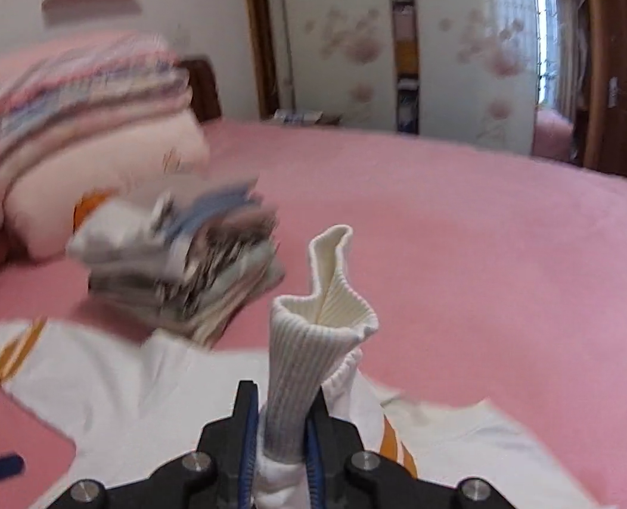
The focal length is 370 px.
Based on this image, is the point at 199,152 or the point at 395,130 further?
the point at 395,130

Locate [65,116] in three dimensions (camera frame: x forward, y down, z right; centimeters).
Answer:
(62.5, -32.5, -53.0)

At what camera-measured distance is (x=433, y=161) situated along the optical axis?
114.5cm

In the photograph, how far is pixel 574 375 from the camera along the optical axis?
354 millimetres

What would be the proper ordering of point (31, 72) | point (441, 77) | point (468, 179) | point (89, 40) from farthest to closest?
point (441, 77) → point (468, 179) → point (89, 40) → point (31, 72)

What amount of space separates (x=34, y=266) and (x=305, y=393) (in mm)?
848

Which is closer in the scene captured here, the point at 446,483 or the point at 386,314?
the point at 446,483

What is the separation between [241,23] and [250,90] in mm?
487

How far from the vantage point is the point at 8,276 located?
2.057ft

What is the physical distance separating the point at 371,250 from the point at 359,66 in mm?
1774

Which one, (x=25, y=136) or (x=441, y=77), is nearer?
(x=25, y=136)

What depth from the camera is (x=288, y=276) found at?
579 mm

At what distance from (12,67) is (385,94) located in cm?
191.7

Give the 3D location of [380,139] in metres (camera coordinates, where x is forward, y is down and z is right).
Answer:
(1.419, -0.470, 0.277)

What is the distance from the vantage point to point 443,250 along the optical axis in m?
0.625

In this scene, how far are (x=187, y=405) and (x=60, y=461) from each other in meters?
0.165

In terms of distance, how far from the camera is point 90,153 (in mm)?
709

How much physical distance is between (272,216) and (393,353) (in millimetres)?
261

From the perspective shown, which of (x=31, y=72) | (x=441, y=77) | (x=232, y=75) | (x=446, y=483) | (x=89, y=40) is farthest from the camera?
(x=232, y=75)

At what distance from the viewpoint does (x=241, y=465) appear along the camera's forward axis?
0.074m

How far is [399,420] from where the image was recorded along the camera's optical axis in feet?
1.058

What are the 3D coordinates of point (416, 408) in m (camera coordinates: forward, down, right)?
(0.332, 0.151, 0.107)

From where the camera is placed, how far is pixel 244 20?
2028 mm
